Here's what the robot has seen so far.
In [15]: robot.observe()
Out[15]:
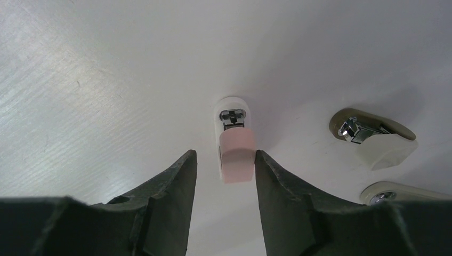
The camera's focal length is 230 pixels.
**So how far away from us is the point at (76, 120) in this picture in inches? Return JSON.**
{"value_in": 6.6}

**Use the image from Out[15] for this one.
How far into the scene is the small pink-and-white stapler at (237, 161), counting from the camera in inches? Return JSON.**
{"value_in": 5.9}

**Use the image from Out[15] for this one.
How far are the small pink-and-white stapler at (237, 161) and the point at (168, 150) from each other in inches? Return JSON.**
{"value_in": 2.7}

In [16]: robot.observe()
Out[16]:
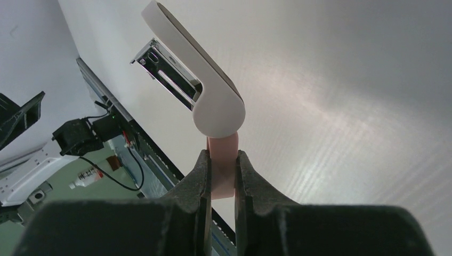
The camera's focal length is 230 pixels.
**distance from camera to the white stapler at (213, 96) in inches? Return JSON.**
{"value_in": 4.2}

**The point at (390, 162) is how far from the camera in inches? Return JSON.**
{"value_in": 5.4}

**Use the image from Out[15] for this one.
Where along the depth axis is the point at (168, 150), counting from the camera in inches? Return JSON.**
{"value_in": 7.6}

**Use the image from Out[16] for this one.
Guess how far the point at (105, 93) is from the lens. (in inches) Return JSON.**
{"value_in": 25.2}

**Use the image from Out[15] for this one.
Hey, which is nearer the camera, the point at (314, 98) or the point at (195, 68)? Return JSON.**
{"value": "point at (195, 68)"}

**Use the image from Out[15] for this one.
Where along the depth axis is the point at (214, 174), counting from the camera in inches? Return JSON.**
{"value_in": 8.4}

